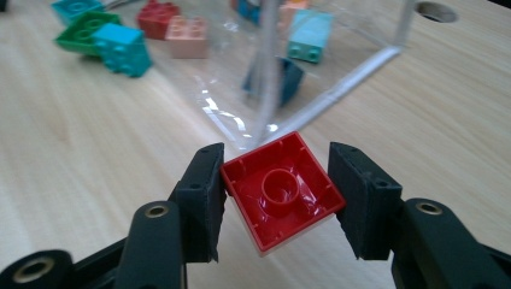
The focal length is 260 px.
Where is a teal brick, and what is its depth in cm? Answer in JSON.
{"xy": [123, 48], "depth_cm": 19.5}
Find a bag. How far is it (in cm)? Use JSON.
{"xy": [313, 72], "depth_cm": 23.2}
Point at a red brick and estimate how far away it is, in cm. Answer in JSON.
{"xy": [281, 189], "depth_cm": 9.5}
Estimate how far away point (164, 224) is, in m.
0.06
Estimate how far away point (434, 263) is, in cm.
5.1
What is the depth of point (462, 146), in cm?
19.3
